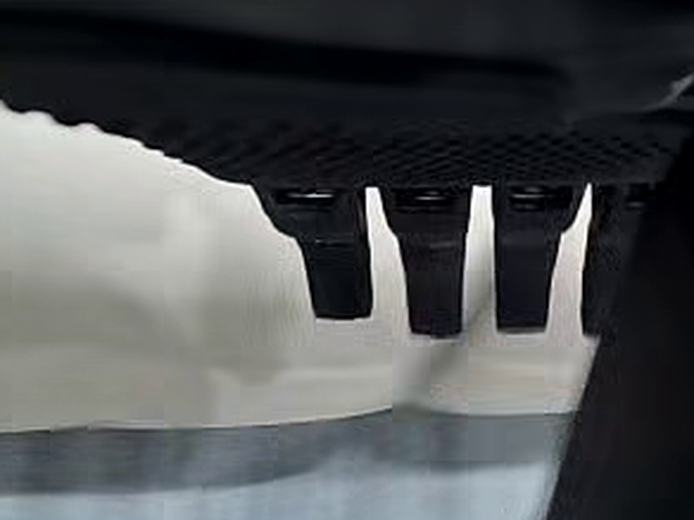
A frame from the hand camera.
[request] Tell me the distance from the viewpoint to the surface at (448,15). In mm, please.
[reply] 57 millimetres from the camera.
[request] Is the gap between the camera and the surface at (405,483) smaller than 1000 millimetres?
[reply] yes
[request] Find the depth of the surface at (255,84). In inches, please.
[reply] The surface at (255,84) sits about 2.7 inches away.
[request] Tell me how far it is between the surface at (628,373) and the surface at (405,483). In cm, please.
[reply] roughly 60.7 centimetres
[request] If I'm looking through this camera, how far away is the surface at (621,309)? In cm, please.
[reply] About 7.2 centimetres.
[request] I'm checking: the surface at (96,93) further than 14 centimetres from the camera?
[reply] no
